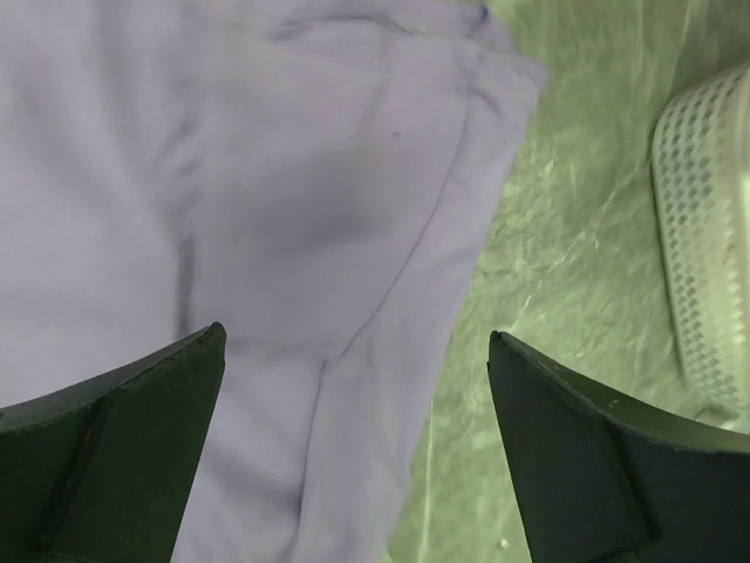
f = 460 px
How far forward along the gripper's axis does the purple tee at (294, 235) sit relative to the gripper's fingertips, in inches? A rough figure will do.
4
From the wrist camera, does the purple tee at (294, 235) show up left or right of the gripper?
left
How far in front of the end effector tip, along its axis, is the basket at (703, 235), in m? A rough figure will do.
0.20
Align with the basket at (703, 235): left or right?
right
